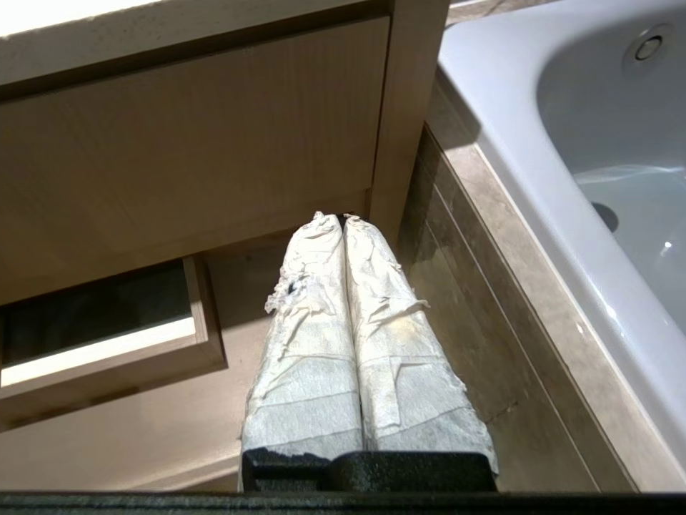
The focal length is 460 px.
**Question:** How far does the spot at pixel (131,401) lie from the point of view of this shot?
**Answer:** 76.6 centimeters.

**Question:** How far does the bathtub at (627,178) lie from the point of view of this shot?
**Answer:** 102.2 centimeters.

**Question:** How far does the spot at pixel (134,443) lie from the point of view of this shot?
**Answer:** 73.6 centimeters.

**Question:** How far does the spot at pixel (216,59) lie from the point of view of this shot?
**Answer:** 42.1 centimeters.

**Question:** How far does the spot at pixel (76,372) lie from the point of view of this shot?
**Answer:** 67.2 centimeters.

